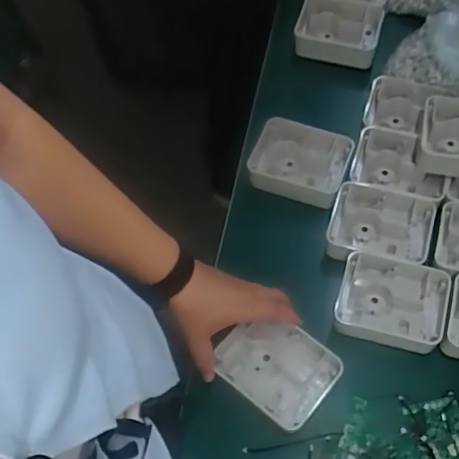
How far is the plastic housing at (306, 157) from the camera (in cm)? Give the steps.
Opposite edges: (253, 148), (344, 177)
Actual span ≈ 13.4 cm
Apparent span = √((344 − 253)² + (177 − 148)²) = 96 px
Focal length ≈ 520 px
Distance = focal length × actual span ÷ apparent span = 520 × 13.4 ÷ 96 = 72.6 cm
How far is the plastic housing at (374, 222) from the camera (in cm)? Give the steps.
Opposite edges: (329, 222), (434, 222)
Actual span ≈ 13.6 cm
Apparent span = 434 − 329 = 105 px
Distance = focal length × actual span ÷ apparent span = 520 × 13.6 ÷ 105 = 67.4 cm
